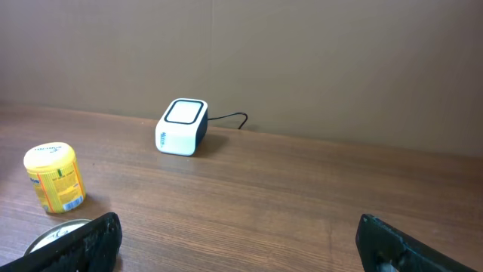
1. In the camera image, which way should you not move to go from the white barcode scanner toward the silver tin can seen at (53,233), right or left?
right
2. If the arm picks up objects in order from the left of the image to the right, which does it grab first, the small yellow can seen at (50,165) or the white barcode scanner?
the small yellow can
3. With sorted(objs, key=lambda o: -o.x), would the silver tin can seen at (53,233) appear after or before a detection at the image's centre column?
after
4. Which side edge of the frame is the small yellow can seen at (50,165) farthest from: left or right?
right
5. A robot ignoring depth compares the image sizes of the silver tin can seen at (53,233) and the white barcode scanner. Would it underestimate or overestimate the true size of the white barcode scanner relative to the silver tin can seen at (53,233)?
underestimate
